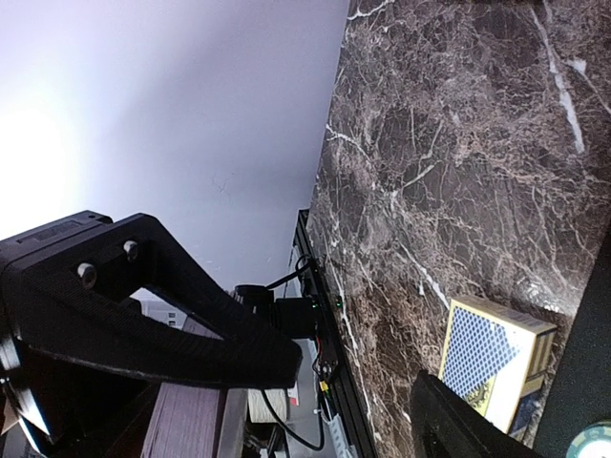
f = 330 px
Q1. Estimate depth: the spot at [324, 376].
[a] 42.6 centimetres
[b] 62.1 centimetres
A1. a

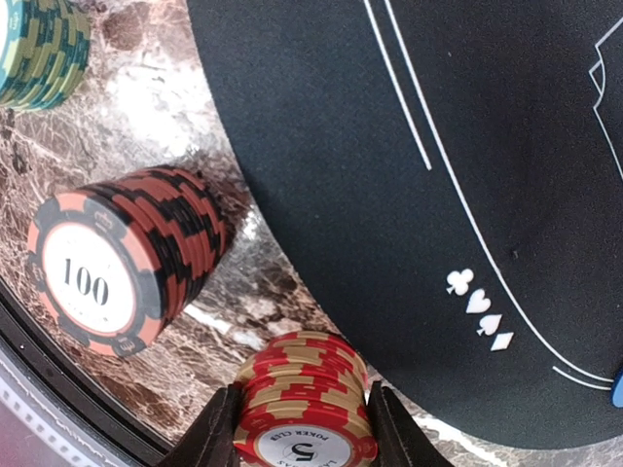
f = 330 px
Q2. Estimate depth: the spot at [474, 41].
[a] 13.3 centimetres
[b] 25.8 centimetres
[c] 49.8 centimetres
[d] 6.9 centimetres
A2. d

